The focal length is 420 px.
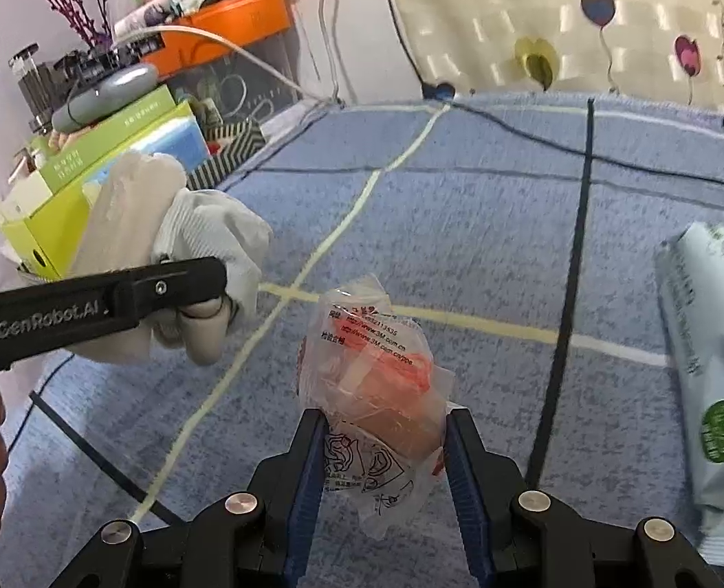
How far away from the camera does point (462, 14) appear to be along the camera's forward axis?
0.390 meters

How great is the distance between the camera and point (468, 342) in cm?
19.1

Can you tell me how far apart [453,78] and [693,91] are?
290mm

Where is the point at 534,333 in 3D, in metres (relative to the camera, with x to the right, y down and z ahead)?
(0.080, 0.018, 0.186)

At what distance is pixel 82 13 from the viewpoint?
0.538 metres

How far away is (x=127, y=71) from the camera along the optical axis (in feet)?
1.225

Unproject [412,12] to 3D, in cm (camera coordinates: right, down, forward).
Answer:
(5.5, -32.9, 41.2)

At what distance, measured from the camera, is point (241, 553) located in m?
0.063

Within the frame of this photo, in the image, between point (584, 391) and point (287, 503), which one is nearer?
point (287, 503)

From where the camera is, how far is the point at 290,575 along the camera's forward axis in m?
0.062

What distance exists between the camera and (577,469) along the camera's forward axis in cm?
13.5

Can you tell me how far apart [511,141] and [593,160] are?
7.3 centimetres

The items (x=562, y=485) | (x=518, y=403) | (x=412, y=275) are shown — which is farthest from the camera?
(x=412, y=275)

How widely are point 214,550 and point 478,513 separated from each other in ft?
0.161

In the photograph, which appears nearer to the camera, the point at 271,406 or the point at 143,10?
the point at 271,406

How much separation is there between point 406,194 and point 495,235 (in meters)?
0.078

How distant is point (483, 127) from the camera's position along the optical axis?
36.2 cm

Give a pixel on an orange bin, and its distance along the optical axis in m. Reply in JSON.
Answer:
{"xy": [227, 21], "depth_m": 0.448}
